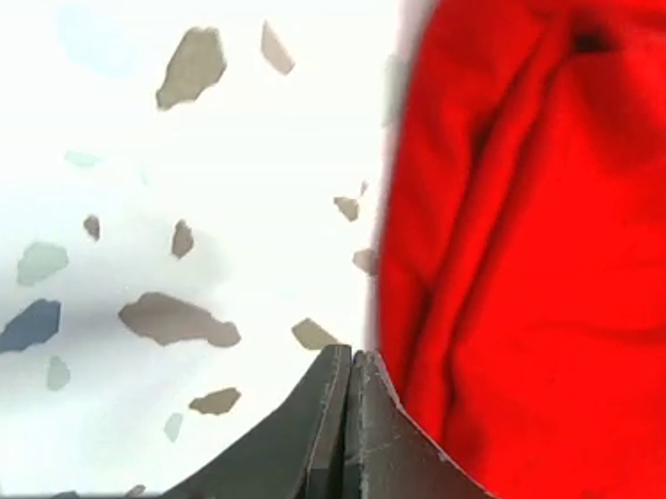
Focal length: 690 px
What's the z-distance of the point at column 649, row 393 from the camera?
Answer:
265 mm.
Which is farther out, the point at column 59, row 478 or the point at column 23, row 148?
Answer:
The point at column 59, row 478.
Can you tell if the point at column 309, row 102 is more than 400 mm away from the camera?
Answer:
No.
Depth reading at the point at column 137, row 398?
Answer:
171 mm.
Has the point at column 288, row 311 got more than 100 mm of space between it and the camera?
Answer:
Yes.
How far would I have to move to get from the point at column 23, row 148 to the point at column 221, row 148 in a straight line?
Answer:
40 mm.
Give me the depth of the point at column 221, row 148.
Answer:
159 mm.
